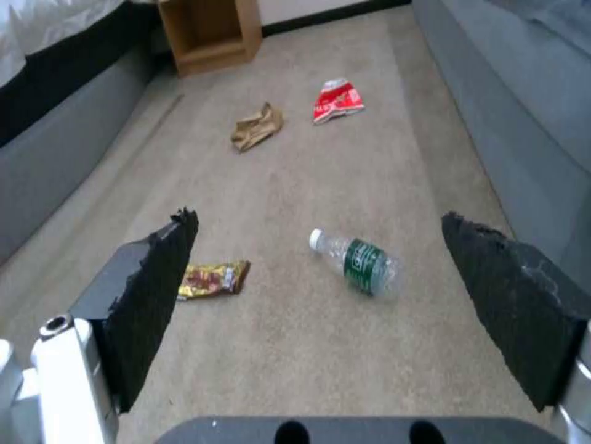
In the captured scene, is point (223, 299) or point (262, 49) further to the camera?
point (262, 49)

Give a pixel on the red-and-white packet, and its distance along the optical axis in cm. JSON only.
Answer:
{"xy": [338, 100], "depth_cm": 97.2}

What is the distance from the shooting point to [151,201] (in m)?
0.88

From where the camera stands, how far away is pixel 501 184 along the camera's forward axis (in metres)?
0.58

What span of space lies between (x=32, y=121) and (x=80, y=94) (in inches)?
8.37

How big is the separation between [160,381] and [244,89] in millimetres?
1003

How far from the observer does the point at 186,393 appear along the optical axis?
1.614 ft

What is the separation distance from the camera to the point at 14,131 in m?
0.86

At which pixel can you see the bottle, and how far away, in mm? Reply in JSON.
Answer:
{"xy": [360, 267], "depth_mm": 510}

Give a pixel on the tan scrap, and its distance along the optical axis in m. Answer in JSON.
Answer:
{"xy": [257, 126], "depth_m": 0.955}

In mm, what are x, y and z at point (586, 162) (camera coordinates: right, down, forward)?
(331, -52, 339)

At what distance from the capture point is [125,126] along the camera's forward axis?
4.287 feet

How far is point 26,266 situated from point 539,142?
1.15 metres

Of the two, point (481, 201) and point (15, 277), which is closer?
point (481, 201)

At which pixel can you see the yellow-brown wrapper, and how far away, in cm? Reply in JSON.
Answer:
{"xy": [212, 278], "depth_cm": 62.5}

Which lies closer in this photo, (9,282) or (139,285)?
(139,285)

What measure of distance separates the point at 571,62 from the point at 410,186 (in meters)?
0.36

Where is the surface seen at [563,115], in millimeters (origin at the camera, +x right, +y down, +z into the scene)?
(328, -99, 364)

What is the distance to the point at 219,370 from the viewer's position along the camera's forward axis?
1.660 feet

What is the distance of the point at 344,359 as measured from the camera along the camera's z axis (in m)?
0.47

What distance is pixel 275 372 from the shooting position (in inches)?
19.09
